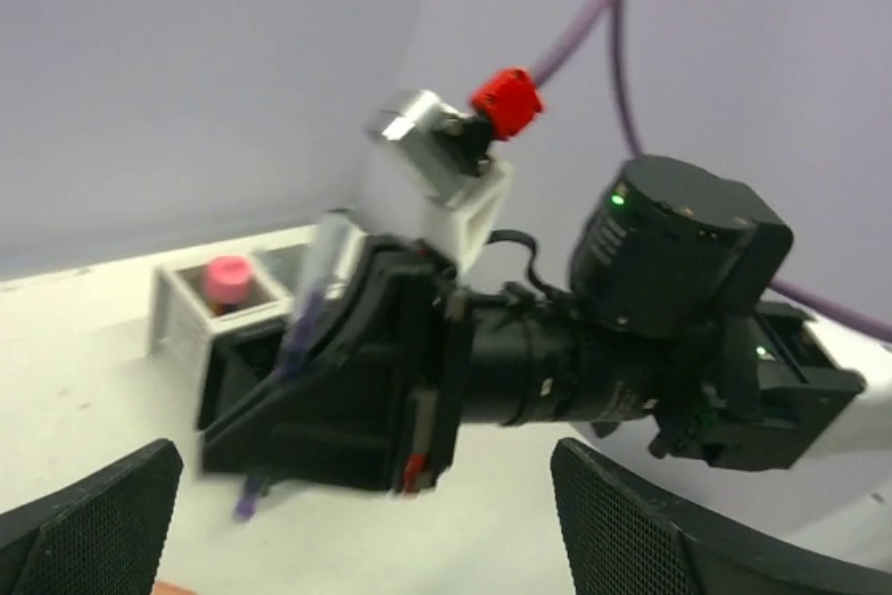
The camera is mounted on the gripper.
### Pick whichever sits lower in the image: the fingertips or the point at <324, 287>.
The fingertips

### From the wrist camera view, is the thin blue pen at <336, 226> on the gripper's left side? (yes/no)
Yes

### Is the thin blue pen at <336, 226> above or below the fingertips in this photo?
Above

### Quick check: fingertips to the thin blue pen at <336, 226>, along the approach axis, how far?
0.138m

